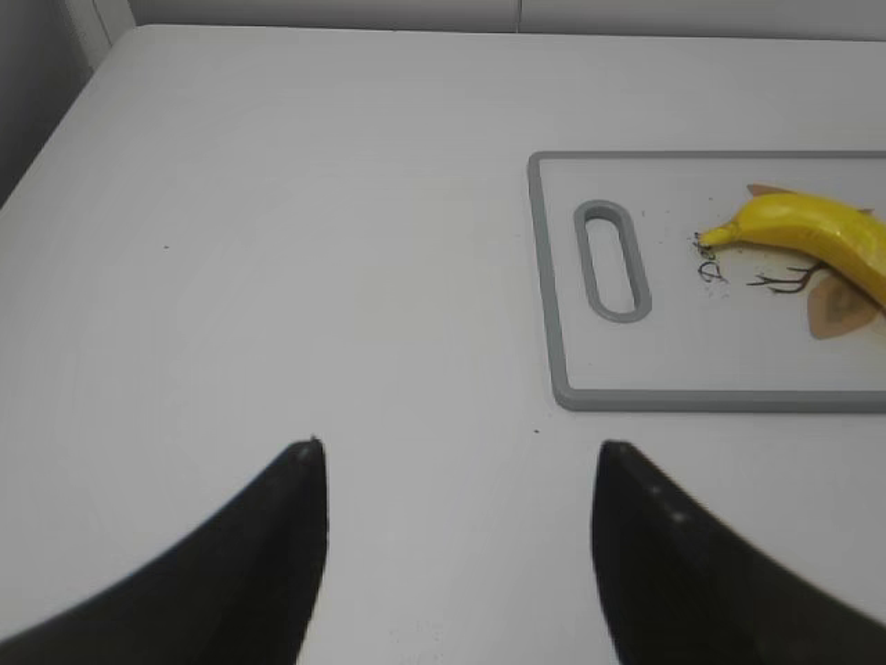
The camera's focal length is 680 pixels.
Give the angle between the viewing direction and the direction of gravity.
About 38 degrees
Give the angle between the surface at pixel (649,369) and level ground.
About 0 degrees
